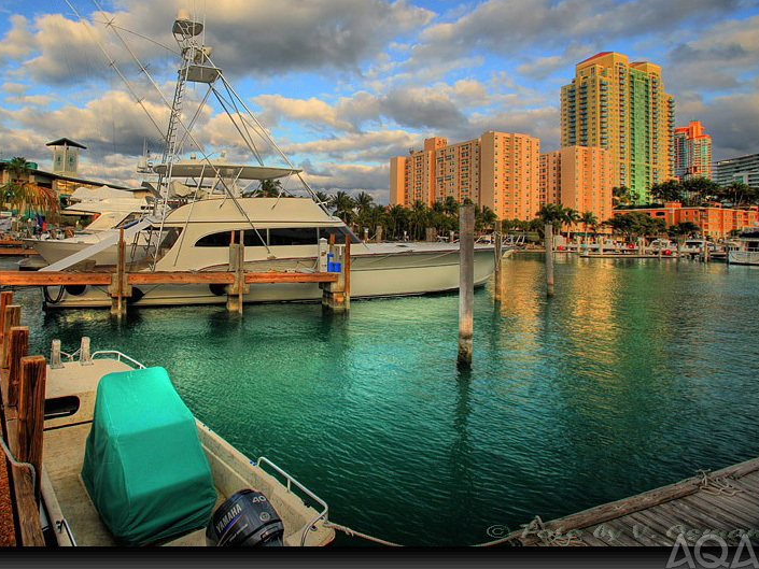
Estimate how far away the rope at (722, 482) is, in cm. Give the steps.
Edge pixels: (698, 481), (742, 490)
Real span ≈ 32.9 cm
Span in pixels = √((742 - 698)² + (490 - 481)²) = 45 px
Focal length ≈ 480 px
Depth = focal length × real span / span in pixels = 480 × 32.9 / 45 = 350.9 cm
